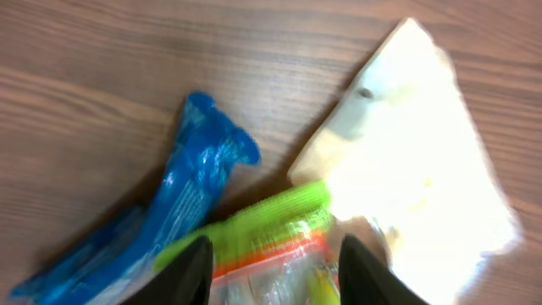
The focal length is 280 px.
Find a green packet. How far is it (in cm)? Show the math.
Pixel: (289, 219)
Edges: (236, 213), (253, 261)
Apparent size = √((253 - 236)² + (261 - 213)²) = 51 px
True size ≈ 3.3 cm
Depth = focal length × true size / apparent size = 280 × 3.3 / 51 = 18.1 cm
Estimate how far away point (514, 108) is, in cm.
23.1
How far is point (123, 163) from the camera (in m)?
0.184
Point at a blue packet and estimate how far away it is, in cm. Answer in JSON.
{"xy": [106, 269], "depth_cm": 15.3}
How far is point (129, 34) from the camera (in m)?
0.171
